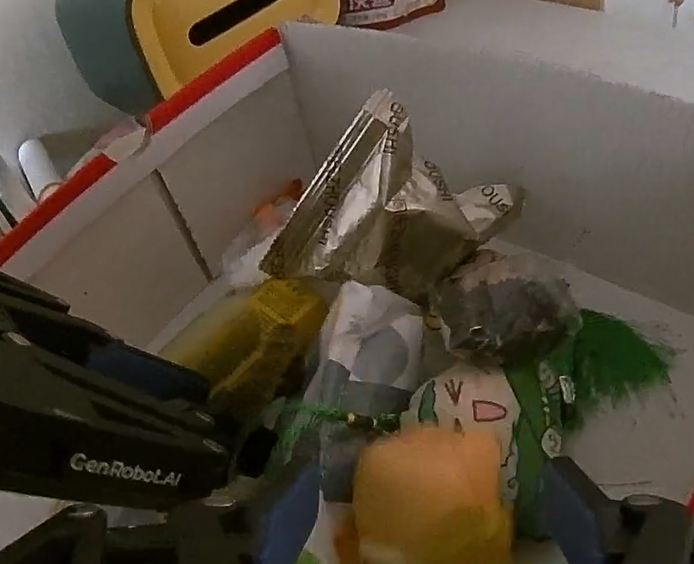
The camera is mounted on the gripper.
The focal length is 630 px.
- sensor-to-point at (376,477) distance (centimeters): 18
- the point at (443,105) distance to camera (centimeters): 29
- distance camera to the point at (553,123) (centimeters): 25
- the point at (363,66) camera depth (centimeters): 30
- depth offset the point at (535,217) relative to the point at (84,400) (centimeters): 16
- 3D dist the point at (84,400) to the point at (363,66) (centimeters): 23
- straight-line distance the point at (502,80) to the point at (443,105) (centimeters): 4
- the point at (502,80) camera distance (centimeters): 25
